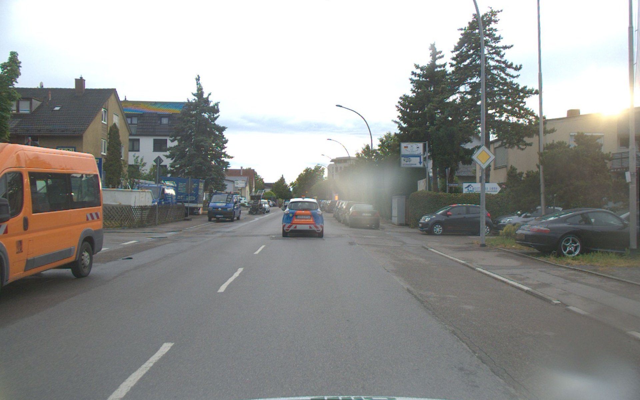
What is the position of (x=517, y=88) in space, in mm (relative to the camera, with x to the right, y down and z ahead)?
(11134, -5961, 31129)

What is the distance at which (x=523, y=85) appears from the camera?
30.5 meters

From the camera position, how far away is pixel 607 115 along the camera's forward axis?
34616 mm

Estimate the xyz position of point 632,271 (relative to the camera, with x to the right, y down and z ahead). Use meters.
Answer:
(6.53, 1.52, 11.43)

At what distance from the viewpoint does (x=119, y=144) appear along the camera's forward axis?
45813 mm

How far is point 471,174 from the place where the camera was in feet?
198

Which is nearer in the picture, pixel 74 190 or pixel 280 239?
pixel 74 190

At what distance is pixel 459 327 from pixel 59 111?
47.0 m

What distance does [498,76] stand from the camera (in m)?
31.7

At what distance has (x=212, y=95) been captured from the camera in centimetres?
5169

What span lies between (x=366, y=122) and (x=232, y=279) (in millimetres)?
41881

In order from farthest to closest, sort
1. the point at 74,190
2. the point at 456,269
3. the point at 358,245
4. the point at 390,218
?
the point at 390,218 → the point at 358,245 → the point at 456,269 → the point at 74,190

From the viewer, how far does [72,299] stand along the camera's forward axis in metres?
8.61

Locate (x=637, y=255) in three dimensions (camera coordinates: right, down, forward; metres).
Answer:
(7.68, 1.38, 13.24)

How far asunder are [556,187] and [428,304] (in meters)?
11.4

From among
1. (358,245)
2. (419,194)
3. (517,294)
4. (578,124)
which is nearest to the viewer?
(517,294)

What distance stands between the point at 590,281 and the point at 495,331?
4.85 meters

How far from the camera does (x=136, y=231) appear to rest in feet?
85.0

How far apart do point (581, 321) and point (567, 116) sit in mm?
36133

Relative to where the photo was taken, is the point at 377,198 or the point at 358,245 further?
the point at 377,198

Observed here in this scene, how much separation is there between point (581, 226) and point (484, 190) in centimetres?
1566

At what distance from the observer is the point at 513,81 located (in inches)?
1232

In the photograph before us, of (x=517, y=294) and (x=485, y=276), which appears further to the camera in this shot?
(x=485, y=276)
